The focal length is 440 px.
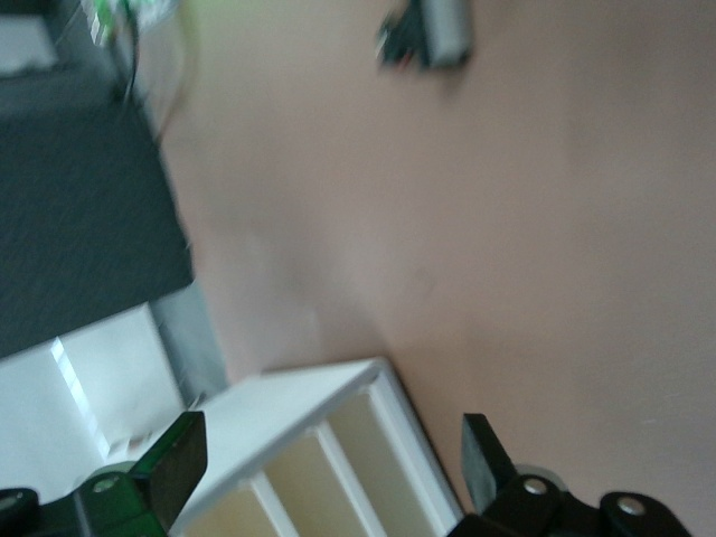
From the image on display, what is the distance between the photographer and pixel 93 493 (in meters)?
0.100

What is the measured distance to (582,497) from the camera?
1.033 ft

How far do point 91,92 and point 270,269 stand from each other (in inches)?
17.09

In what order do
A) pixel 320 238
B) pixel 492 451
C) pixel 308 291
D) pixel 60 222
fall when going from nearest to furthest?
1. pixel 492 451
2. pixel 320 238
3. pixel 308 291
4. pixel 60 222

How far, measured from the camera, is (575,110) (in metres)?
0.226

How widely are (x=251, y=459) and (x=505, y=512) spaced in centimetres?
27.2

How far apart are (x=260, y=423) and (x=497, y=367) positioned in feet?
0.710

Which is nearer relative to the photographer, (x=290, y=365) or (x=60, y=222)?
(x=290, y=365)

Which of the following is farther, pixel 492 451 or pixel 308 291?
pixel 308 291

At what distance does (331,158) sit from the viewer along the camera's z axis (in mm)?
381

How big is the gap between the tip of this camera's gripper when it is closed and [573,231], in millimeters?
181

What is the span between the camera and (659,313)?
0.232 metres

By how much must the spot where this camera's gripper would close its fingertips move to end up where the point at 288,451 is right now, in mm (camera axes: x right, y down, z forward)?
(-49, 81, 183)

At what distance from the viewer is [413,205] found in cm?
33.3

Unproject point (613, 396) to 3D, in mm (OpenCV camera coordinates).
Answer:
(158, 77, 269)

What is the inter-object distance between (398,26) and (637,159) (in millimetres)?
158

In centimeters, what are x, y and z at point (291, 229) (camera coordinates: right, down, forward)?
(-7.6, -4.7, 47.1)

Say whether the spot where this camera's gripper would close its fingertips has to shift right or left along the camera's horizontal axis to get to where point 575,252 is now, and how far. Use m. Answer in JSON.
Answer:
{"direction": "right", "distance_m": 0.136}

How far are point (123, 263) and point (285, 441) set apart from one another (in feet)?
1.644

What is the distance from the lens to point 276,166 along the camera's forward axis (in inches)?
17.66

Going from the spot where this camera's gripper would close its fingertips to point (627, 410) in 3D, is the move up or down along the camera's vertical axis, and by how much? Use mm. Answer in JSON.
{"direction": "down", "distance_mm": 22}

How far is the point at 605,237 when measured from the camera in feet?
0.782

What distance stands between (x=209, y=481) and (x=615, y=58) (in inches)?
14.20

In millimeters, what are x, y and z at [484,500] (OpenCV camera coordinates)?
(35, 64, 121)

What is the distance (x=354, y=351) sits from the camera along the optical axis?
18.47 inches

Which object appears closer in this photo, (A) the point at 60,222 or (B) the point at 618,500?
(B) the point at 618,500

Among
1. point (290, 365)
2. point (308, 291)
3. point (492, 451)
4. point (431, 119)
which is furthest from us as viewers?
point (290, 365)
